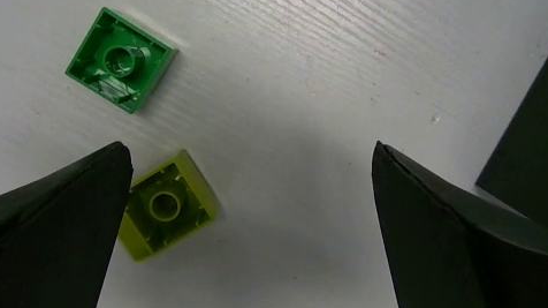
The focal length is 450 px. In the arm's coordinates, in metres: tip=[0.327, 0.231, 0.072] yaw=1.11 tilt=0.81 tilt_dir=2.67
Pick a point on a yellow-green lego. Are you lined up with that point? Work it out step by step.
Yellow-green lego: at (173, 202)
Where the gripper would land, going straight down: (254, 131)
Offset right in the picture ≈ -0.034 m
Offset up in the picture ≈ -0.028 m
Picture right, in the arm's axes = (cos(yaw), sin(yaw)) = (cos(1.11), sin(1.11)) = (0.445, 0.896)
Picture up, in the arm's axes = (-sin(yaw), cos(yaw)) = (-0.896, 0.445)
Move = offset right × picture right + offset up × picture up = -0.034 × (0.445, 0.896) + (-0.028) × (-0.896, 0.445) = (0.010, -0.043) m
Target = tip + move = (0.327, 0.231) + (0.010, -0.043) = (0.337, 0.188) m
Length of the move = √(0.010² + (-0.043)²) = 0.044 m
Lined up (within 0.02 m)? 0.044 ≥ 0.02, so no
